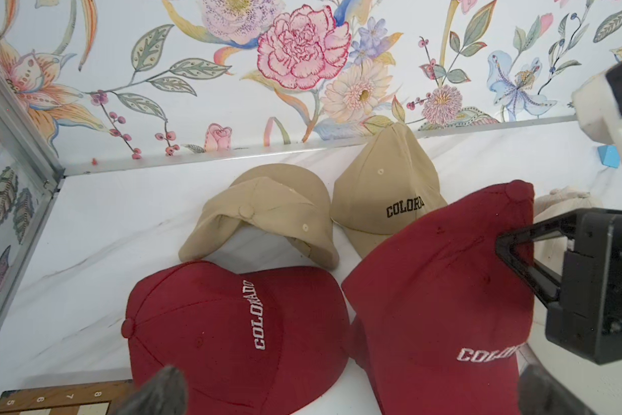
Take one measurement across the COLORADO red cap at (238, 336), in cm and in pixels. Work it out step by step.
True size ≈ 17.9 cm
Edge pixels: (191, 262), (288, 414)
Apparent size = sqrt((288 - 191)^2 + (414 - 262)^2) = 180 px
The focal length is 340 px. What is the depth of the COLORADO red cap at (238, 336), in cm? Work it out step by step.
Distance = focal length * true size / apparent size = 340 * 17.9 / 180 = 33.8 cm
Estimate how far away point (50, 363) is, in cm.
36.8
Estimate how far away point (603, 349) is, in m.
0.157
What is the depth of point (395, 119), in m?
0.700
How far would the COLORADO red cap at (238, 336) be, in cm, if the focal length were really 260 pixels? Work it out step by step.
Distance = focal length * true size / apparent size = 260 * 17.9 / 180 = 25.9 cm
